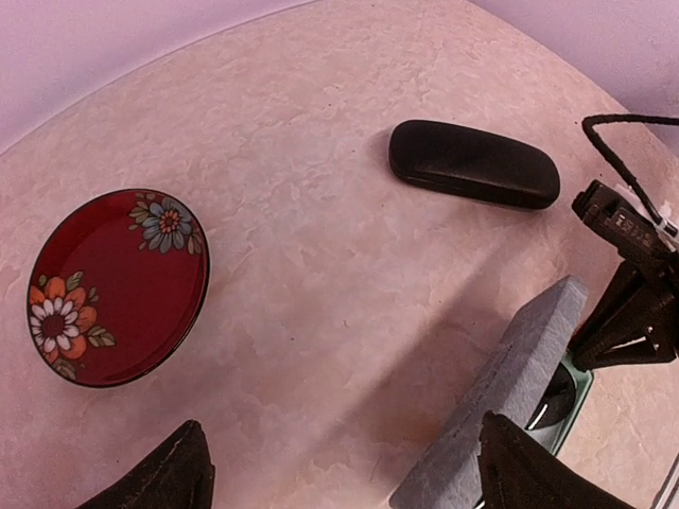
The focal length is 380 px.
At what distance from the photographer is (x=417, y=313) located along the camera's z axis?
0.259 m

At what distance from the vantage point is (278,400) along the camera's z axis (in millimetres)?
225

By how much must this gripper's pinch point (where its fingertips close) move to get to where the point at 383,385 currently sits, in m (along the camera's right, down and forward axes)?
(0.027, 0.034, 0.139)

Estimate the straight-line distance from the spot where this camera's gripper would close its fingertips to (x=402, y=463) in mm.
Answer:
145

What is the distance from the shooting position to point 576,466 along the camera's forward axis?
0.206 meters

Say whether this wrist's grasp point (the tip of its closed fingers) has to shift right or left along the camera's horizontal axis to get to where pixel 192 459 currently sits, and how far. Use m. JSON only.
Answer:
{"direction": "left", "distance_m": 0.039}

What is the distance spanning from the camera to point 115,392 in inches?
8.46

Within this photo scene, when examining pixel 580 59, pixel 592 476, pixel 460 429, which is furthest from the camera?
pixel 580 59

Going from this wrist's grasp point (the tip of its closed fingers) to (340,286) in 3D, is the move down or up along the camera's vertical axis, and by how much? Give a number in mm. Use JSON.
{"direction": "up", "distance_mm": 28}

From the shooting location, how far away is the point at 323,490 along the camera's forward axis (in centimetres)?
19.9

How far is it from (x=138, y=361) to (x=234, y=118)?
24.2cm

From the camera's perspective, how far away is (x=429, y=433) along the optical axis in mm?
219

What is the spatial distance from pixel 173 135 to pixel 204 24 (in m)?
0.223

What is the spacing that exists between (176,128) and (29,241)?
183mm

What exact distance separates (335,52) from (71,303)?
390 mm

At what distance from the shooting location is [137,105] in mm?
351

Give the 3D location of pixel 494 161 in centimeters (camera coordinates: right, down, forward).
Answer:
(13.0, -7.9, 29.1)

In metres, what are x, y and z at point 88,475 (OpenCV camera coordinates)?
(-0.172, 0.150, 0.184)

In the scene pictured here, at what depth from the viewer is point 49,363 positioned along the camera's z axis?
0.656 feet

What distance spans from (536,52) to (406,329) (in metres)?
0.502

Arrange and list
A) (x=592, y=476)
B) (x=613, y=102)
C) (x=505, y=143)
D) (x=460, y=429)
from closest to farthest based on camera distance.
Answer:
1. (x=460, y=429)
2. (x=592, y=476)
3. (x=505, y=143)
4. (x=613, y=102)

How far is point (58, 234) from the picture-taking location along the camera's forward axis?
9.79 inches

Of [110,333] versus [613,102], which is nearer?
[110,333]

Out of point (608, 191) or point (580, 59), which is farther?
point (580, 59)

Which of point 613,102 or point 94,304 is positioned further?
point 613,102

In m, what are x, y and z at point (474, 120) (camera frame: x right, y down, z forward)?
(0.143, -0.144, 0.366)

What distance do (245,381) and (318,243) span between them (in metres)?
0.114
